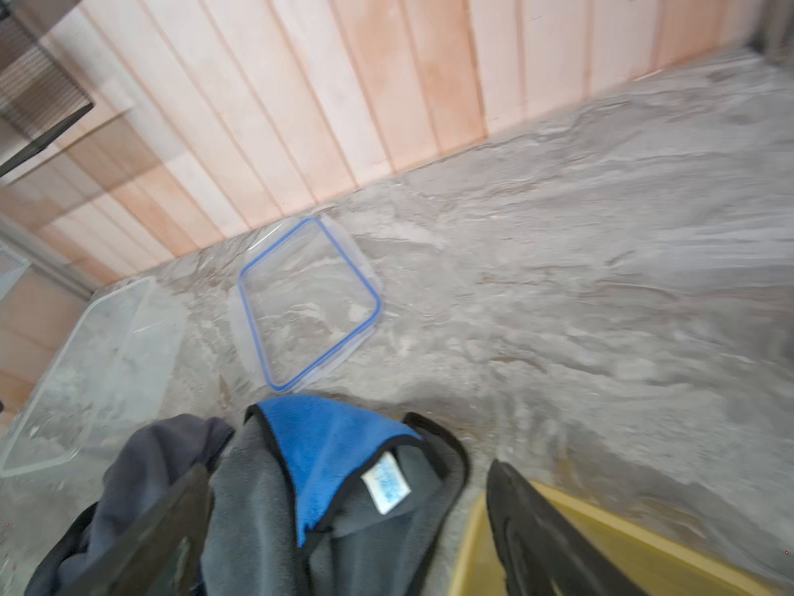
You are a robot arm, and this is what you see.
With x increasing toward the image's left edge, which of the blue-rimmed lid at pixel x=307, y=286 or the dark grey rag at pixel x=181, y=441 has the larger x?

the dark grey rag

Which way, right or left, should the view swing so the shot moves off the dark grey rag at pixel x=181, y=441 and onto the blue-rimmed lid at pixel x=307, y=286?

right

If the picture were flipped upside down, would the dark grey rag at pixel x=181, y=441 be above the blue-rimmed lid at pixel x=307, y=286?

yes

